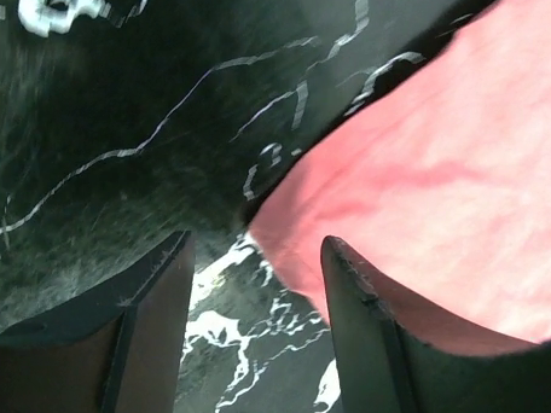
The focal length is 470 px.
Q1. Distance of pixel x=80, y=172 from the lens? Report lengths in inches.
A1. 5.9 inches

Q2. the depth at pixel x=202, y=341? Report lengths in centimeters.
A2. 19.5 centimeters

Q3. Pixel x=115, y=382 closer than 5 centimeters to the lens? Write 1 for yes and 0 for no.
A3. 0

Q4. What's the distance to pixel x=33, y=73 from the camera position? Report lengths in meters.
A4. 0.134 meters

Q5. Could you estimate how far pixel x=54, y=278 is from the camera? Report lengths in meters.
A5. 0.158 meters

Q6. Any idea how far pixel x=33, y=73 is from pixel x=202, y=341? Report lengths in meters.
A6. 0.120 meters

